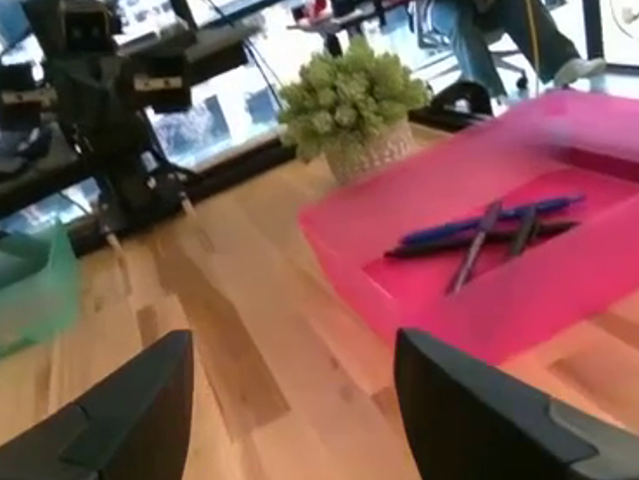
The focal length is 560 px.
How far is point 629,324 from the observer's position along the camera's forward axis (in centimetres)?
34.3

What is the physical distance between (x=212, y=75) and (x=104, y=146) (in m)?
0.493

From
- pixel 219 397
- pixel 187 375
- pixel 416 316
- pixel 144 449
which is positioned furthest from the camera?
pixel 219 397

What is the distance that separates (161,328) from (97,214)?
0.333 meters

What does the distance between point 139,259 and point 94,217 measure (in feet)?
0.537

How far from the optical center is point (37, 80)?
1.651ft

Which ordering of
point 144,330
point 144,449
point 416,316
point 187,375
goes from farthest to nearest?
point 144,330
point 416,316
point 187,375
point 144,449

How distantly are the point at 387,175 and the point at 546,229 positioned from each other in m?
0.125

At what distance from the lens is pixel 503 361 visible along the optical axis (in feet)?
1.125

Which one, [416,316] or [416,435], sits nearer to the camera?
[416,435]

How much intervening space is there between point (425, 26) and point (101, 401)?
3.449 metres

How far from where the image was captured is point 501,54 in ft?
10.567

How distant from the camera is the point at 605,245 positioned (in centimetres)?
33.3

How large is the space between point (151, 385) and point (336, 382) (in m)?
0.300

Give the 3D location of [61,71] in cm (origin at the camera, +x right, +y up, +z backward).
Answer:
(-24.4, 15.9, -50.6)

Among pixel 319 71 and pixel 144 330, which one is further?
pixel 319 71

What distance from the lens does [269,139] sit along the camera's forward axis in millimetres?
842

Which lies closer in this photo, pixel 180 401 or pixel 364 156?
pixel 180 401

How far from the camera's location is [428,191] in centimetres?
49.0

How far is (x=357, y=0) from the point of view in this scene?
250.9 centimetres

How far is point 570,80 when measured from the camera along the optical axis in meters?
3.173

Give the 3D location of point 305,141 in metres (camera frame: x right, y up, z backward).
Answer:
(-0.016, 0.100, -0.578)

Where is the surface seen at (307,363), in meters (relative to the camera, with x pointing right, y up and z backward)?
(-0.009, -0.085, -0.389)
